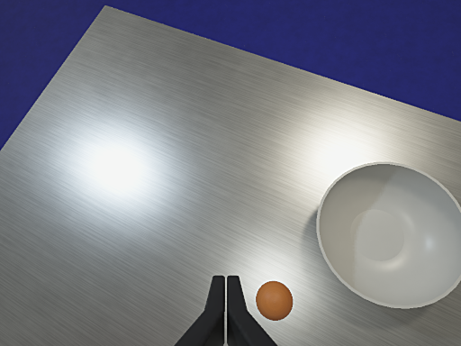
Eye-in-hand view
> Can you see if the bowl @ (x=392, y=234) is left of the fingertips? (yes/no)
no
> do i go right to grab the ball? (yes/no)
yes
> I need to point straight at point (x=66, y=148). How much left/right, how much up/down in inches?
left: 9.9 in, up: 1.0 in
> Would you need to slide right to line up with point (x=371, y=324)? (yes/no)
yes
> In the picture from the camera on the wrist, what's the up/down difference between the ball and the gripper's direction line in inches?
down: 4.9 in
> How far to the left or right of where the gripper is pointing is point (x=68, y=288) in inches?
left: 8.3 in
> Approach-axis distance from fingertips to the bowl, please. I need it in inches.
9.3 in
